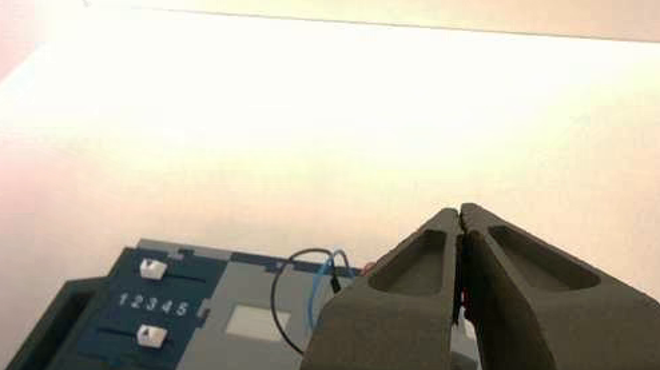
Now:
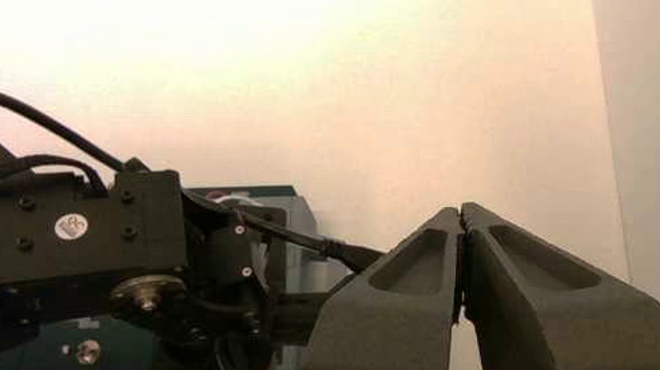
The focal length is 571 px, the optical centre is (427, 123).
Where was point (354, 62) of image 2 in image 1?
[522, 174]
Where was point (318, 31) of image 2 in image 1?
[488, 141]
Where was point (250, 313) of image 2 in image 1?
hidden
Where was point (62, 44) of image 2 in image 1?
[256, 130]
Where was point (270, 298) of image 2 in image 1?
hidden
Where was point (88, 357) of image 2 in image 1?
out of view
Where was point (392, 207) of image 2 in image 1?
hidden
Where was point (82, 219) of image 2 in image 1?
moved
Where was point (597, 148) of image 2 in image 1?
out of view
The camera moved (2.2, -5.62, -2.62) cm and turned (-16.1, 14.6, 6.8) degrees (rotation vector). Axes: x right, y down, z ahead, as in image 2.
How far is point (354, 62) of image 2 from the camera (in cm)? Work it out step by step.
Match in image 1: (522, 174)
Lens distortion: small
Corrected for the turn = (522, 174) rotated by (16.1, -14.6, -6.8) degrees = (371, 9)
Shift in y = 9 - 62 = -53 px
Pixels from centre = 9 - 123 = -114 px
Depth = (focal length * move down - pixels from centre * move ahead) / shift = (571 * (-5.62) - (-114) * (-2.62)) / (-53) = (-3209.02 - 298.68) / (-53) = -3507.7 / (-53) = 66.2 cm
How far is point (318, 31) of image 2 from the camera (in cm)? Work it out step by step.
Match in image 1: (488, 141)
Lens distortion: small
Corrected for the turn = (488, 141) rotated by (16.1, -14.6, -6.8) degrees = (332, -22)
Shift in y = -22 - 31 = -53 px
Pixels from centre = -22 - 123 = -145 px
Depth = (focal length * move down - pixels from centre * move ahead) / shift = (571 * (-5.62) - (-145) * (-2.62)) / (-53) = (-3209.02 - 379.9) / (-53) = -3588.92 / (-53) = 67.7 cm
